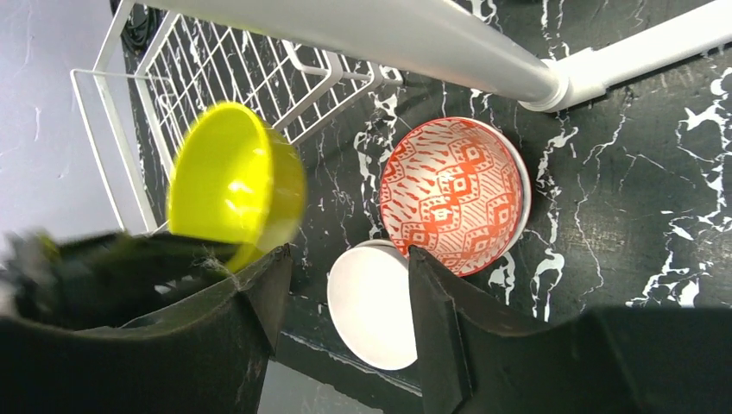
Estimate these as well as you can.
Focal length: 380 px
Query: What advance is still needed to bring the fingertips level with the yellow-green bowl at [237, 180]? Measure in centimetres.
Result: 11.8 cm forward.
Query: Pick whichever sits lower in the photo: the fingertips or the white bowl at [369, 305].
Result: In the photo, the white bowl at [369, 305] appears lower than the fingertips.
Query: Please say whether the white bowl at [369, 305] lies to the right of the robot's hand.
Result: yes
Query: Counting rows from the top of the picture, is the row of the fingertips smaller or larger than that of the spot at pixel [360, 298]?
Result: The row number is smaller for the fingertips.
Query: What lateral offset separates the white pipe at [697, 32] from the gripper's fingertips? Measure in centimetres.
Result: Close to 20.1 cm right.
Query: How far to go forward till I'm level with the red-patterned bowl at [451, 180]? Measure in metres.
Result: 0.145 m forward.
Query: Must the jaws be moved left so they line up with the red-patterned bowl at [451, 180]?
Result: no
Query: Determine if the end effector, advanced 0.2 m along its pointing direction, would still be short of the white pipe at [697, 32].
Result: no
